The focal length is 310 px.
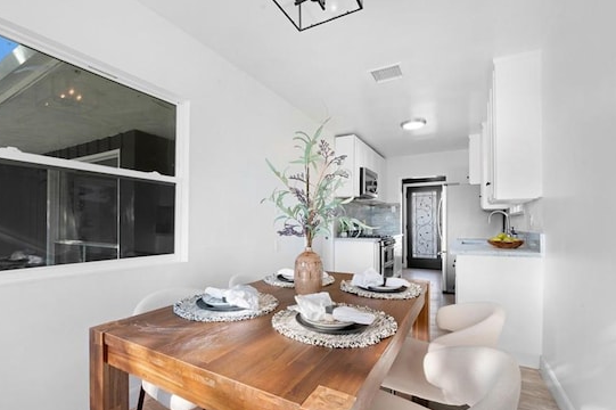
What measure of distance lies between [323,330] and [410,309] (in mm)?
505

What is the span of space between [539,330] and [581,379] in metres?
0.91

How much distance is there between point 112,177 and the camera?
6.07 ft

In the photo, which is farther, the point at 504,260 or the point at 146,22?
the point at 504,260

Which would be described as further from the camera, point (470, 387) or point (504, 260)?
point (504, 260)

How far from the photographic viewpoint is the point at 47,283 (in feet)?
4.74

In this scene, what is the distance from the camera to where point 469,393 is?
3.35 feet

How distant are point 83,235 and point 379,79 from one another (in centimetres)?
262

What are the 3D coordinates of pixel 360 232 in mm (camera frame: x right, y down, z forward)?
(841, 464, 5146)

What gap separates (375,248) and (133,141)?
327cm

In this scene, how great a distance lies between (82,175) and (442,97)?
3.26m

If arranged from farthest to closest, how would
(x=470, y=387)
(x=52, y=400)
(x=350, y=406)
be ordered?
(x=52, y=400), (x=470, y=387), (x=350, y=406)

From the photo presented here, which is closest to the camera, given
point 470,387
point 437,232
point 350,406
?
point 350,406

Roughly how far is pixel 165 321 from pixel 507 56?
300 cm

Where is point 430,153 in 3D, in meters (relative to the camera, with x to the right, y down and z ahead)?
(2.23, -0.94, 5.85)

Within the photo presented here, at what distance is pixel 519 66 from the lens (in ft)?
8.40

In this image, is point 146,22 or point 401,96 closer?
point 146,22

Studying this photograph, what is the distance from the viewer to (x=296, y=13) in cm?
203

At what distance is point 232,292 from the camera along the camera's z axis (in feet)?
4.27

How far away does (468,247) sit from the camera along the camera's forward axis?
10.0 ft

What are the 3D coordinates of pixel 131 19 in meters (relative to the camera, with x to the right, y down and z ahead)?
(-1.07, -1.11, 1.86)

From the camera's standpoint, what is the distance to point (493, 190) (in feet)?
8.88

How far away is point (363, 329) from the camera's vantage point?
3.46 ft
